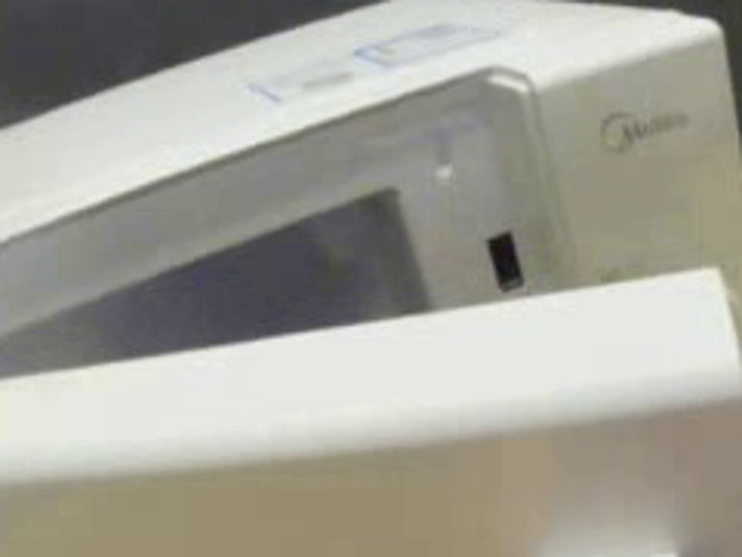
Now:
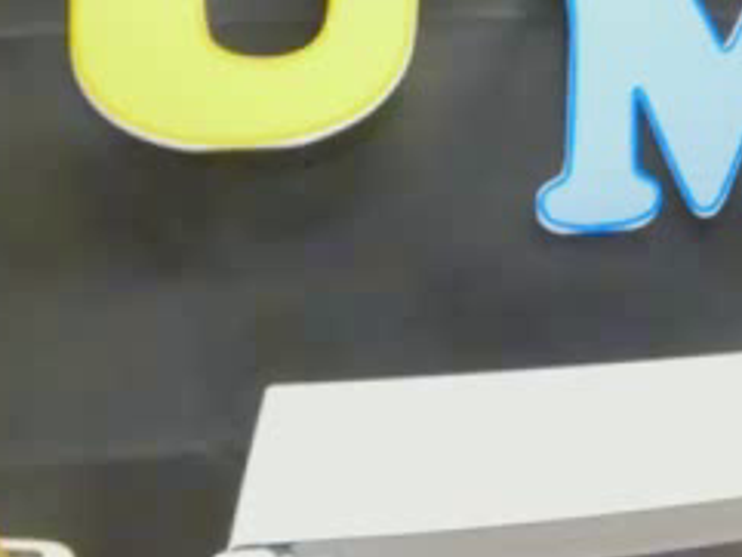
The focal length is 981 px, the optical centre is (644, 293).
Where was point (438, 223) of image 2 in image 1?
out of view
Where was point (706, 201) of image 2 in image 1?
out of view
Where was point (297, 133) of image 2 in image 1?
out of view
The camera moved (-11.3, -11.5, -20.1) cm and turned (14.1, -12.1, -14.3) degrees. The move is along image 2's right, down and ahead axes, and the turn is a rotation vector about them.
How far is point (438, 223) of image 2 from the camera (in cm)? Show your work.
Match in image 1: out of view, so can't triangulate
Depth ≈ 84.4 cm
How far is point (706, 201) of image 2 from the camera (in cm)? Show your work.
Match in image 1: out of view, so can't triangulate
Depth ≈ 93.4 cm
